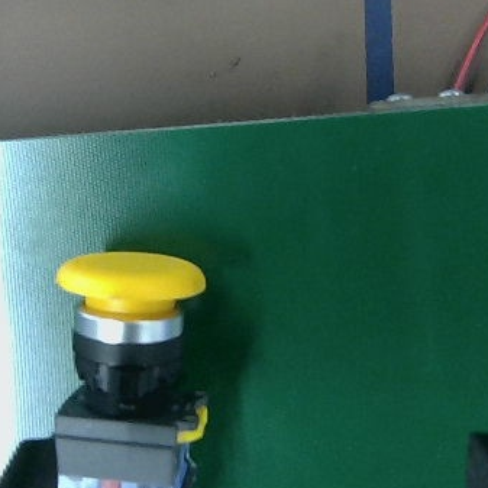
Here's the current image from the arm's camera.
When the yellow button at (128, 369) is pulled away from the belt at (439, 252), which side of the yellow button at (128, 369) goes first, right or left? left
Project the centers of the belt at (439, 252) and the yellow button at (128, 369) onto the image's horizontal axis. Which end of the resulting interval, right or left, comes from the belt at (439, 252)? right
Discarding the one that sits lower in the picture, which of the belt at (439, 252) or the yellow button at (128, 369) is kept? the belt
